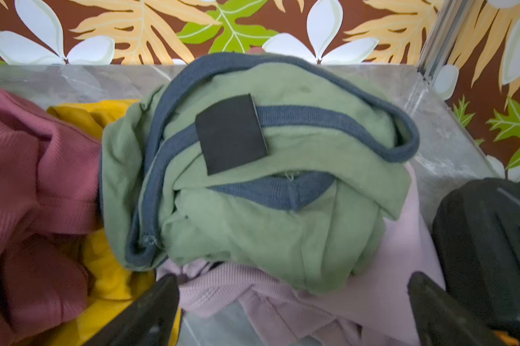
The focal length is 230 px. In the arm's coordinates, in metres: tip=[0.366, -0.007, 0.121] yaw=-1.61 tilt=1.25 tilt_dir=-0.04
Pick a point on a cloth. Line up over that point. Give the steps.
Cloth: pixel (30, 160)
Spot straight below the gripper: (288, 333)
Error right in the image ≈ -0.163 m
Error up in the image ≈ 0.072 m
Image right, in the arm's axes = (cos(yaw), sin(yaw)) = (cos(-1.61), sin(-1.61)) = (-0.039, -0.999)
Image up, in the arm's axes = (-sin(yaw), cos(yaw)) = (0.999, -0.039)
Move = error right × image right + error up × image up = -0.163 × (-0.039, -0.999) + 0.072 × (0.999, -0.039) = (0.078, 0.160) m
Target = tip + move = (0.366, -0.007) + (0.078, 0.160) = (0.444, 0.153) m
Length of the move = √(0.078² + 0.160²) = 0.178 m
Lined up to begin with (within 0.02 m)? 0.178 ≥ 0.02, so no
